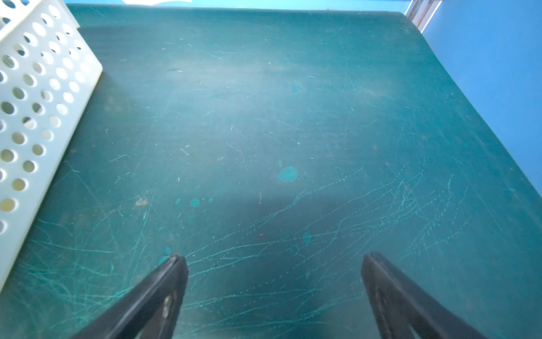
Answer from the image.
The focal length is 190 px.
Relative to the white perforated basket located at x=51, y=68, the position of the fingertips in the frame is lower.
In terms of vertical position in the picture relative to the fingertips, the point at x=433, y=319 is further down.
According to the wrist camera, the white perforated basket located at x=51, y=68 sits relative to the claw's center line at 8.1 cm up.
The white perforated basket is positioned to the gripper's left.
